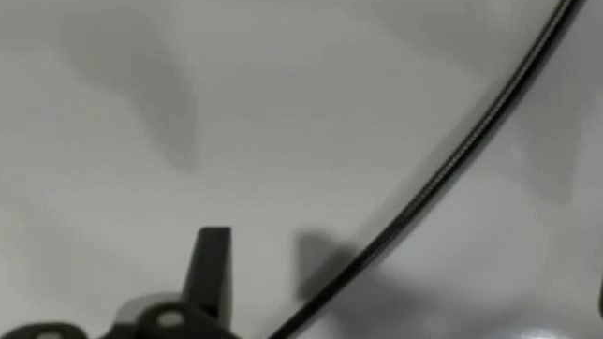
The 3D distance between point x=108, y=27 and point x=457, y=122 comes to 0.093 m.
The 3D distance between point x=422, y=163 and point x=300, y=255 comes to 0.043 m.
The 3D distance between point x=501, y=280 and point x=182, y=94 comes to 0.102 m.
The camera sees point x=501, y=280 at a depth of 0.193 m.
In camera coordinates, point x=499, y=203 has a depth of 0.187 m.
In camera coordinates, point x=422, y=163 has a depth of 0.183 m.
